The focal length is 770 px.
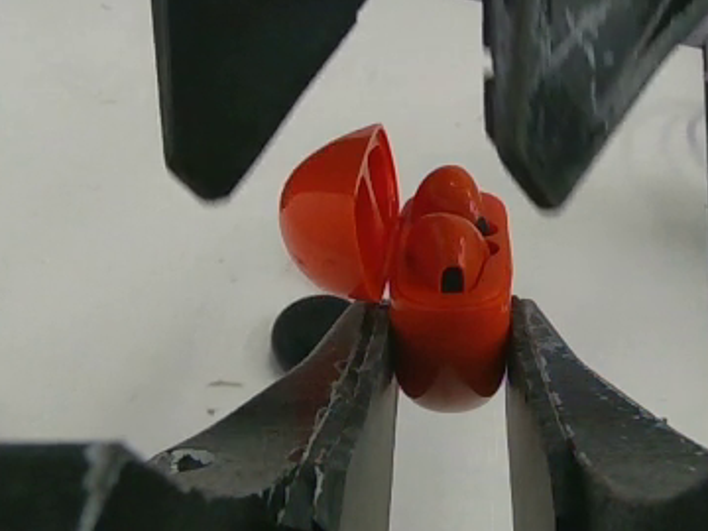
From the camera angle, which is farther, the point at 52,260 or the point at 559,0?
the point at 52,260

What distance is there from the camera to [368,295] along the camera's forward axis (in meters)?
0.13

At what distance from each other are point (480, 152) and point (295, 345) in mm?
224

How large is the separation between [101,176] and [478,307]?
1.354ft

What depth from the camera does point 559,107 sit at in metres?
0.09

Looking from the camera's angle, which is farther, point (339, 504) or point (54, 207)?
point (54, 207)

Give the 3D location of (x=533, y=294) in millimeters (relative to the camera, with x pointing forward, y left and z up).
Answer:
(426, -101, -16)

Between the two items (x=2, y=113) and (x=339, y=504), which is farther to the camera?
(x=2, y=113)

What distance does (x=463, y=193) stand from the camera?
127 millimetres

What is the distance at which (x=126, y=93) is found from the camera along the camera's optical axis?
22.01 inches

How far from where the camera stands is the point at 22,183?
480 mm

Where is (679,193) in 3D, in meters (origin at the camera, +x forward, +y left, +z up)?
(0.501, -0.221, 0.049)

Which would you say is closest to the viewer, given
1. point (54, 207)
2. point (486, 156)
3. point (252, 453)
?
point (252, 453)

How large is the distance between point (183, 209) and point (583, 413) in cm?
40.4

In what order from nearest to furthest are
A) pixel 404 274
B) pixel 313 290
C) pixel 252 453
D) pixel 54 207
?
pixel 252 453, pixel 404 274, pixel 313 290, pixel 54 207

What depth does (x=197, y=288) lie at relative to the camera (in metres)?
0.42

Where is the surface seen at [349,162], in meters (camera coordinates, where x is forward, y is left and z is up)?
(0.132, 0.001, 0.018)

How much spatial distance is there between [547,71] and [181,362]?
32.4 cm

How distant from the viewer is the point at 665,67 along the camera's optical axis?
63.3cm

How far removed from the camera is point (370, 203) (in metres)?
0.13

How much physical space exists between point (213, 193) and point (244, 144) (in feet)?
0.04

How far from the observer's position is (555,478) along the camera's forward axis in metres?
0.07

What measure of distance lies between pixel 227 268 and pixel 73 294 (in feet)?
0.25
